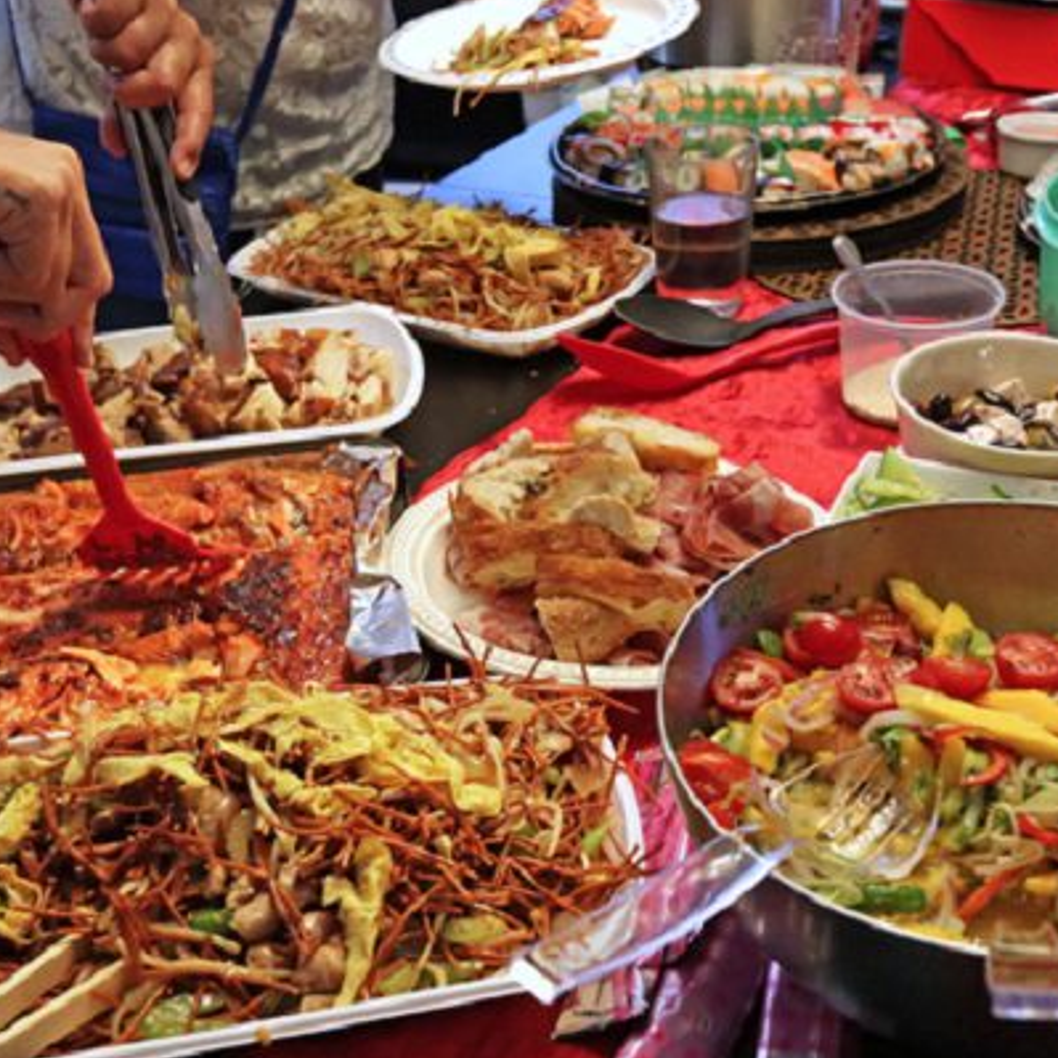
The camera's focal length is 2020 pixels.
Judging by eye, the serving fork at [727, 876] is 0.957 m from the camera.
The red table runner sits 1.052 m from the camera.
The range from the camera to the white serving plate at [460, 603] is 1.310 m.
The white serving plate at [460, 603] and the serving fork at [727, 876] are 0.405 m apart.
The red table runner at [510, 1043] and the round black tray at [762, 208] sit about 0.930 m from each other.
Looking through the camera, the round black tray at [762, 208] is about 1.762 m away.
Straight-line distance, the spot at pixel [245, 613] to the spot at pixel [43, 1027]: 0.344 m.
Of the spot at pixel [245, 613] and the spot at pixel [221, 815], the camera is closer to the spot at pixel [221, 815].
